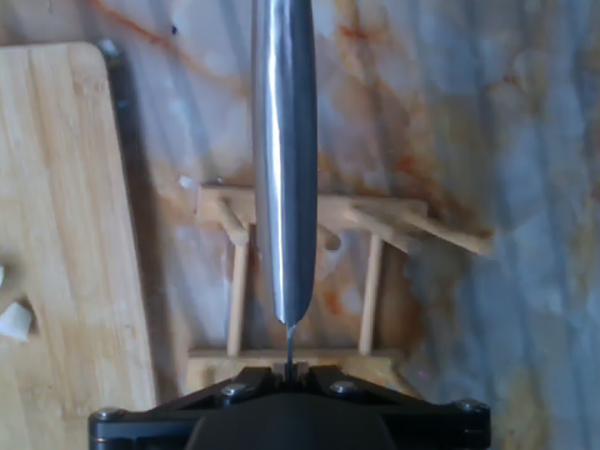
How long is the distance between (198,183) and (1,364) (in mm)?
155

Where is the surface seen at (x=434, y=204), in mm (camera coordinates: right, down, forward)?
(97, -15, 408)

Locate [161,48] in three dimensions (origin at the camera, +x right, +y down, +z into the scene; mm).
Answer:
(-82, -105, 336)

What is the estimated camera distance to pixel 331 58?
365mm

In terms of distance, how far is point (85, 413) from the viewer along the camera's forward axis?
0.349 meters

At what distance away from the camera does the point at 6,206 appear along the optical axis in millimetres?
316

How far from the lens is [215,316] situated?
0.380 metres

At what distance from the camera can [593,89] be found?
42.4 centimetres

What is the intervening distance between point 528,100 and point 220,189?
0.233 m

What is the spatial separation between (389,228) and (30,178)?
21.6 cm

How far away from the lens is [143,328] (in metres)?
0.349

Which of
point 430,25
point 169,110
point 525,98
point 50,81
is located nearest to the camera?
point 50,81

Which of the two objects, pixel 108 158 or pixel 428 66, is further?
pixel 428 66

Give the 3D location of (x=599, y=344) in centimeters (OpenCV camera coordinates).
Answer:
(25.0, 10.0, 47.5)

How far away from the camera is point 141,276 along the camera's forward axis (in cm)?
34.7

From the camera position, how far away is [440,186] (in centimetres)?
40.6

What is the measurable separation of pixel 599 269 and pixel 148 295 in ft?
1.159

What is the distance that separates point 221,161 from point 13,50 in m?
0.129

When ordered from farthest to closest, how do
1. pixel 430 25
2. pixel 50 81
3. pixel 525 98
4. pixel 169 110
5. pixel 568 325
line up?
pixel 568 325
pixel 525 98
pixel 430 25
pixel 169 110
pixel 50 81

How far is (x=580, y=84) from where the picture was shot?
1.379ft

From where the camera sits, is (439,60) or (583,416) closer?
(439,60)

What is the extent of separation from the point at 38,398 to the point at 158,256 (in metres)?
0.107

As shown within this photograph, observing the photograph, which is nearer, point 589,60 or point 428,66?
point 428,66
